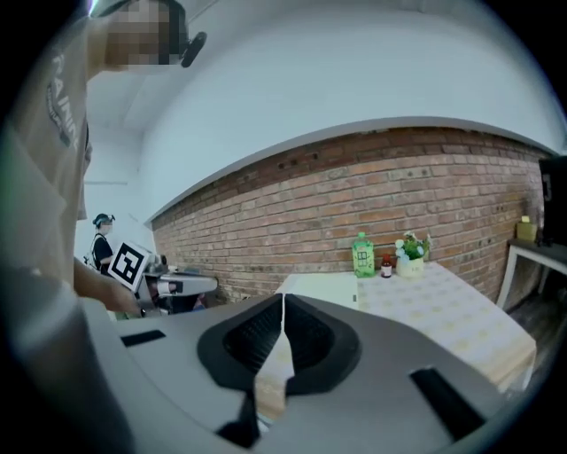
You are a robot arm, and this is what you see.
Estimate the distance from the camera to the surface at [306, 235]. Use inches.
Depth: 27.7 inches.
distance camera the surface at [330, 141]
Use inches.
Depth: 23.7 inches.
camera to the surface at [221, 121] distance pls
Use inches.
26.8 inches from the camera.
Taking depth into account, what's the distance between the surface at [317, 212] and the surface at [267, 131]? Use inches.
Around 18.8 inches.
